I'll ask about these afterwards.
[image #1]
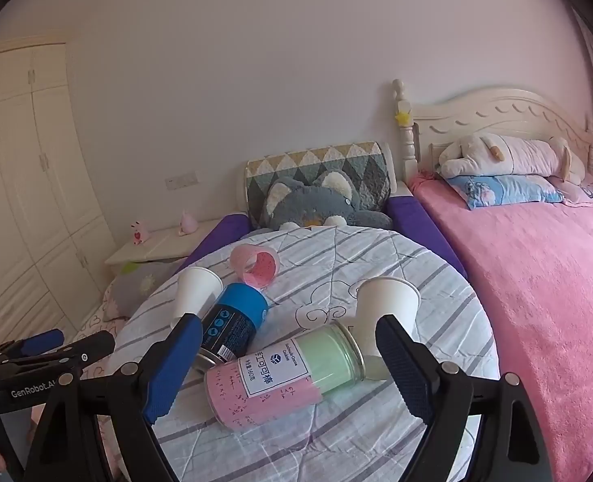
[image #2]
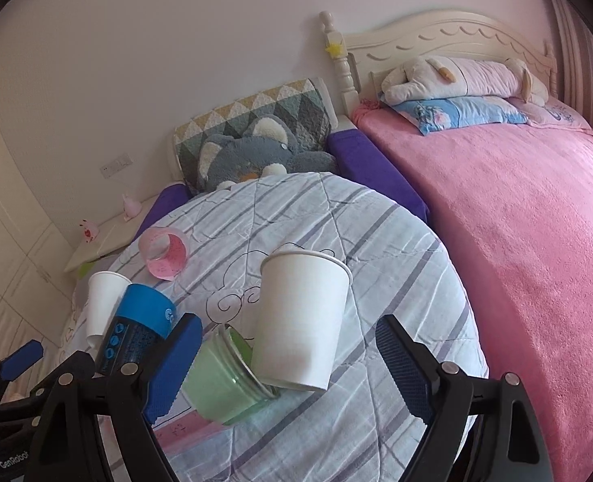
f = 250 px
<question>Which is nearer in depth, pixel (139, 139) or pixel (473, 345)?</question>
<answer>pixel (473, 345)</answer>
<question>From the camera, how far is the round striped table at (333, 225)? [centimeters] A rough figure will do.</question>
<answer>29</answer>
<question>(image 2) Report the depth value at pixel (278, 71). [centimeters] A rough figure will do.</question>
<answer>92</answer>
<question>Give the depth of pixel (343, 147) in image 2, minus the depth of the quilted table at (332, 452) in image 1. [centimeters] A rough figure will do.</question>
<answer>61</answer>
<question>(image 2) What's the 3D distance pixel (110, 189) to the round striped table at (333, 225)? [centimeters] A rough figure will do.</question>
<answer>151</answer>
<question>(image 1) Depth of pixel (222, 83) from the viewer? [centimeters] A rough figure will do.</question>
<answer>108</answer>
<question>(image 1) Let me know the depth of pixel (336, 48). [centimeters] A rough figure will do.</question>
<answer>92</answer>
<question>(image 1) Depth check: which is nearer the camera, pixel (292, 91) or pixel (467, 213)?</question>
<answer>pixel (467, 213)</answer>
